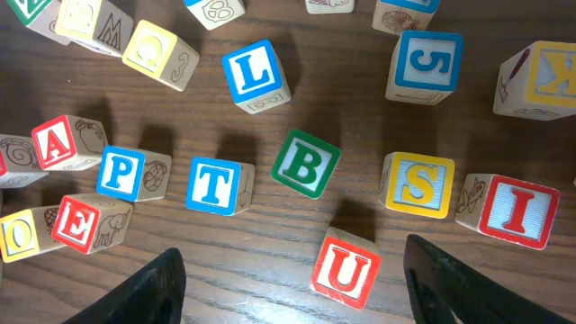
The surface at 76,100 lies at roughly 0.222 m from the camera.
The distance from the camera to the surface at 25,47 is 0.233 m.
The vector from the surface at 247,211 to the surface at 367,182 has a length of 0.080 m.
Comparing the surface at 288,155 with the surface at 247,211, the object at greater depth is the surface at 247,211.
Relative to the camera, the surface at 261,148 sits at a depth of 0.193 m.
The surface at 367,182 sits 0.180 m from the camera.
